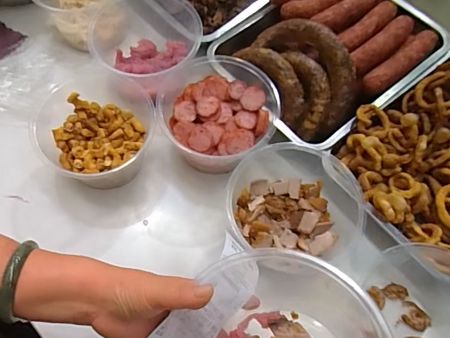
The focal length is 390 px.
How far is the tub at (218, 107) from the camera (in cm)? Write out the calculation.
Endpoints: (174, 146), (266, 74)
True size ≈ 17.6 cm
Apparent size = √((266 − 174)² + (146 − 74)²) = 117 px
Distance = focal length × true size / apparent size = 390 × 17.6 / 117 = 58.7 cm
